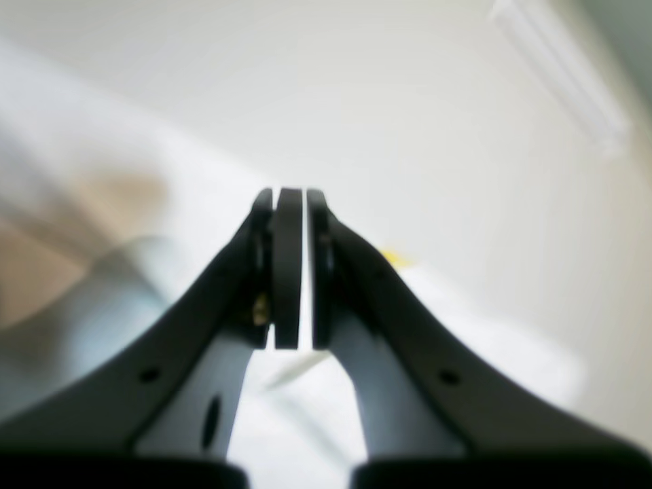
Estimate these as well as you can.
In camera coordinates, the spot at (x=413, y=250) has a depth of 0.295 m.
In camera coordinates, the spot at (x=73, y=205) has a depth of 0.180 m.
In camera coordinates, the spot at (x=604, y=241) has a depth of 0.462 m.
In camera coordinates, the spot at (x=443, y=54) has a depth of 0.348 m.
